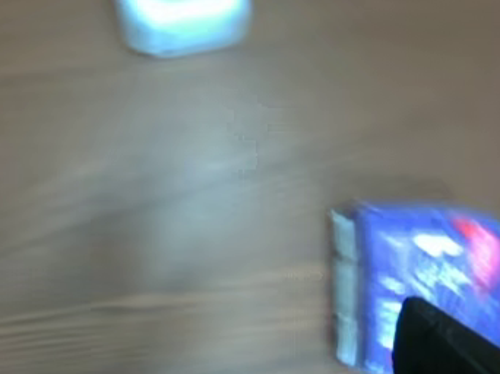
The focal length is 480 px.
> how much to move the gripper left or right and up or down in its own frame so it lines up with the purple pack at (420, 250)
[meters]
You'd move 0.185 meters to the right and 0.160 meters down.
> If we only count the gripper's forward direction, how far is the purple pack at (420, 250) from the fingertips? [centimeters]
23.3 centimeters more.
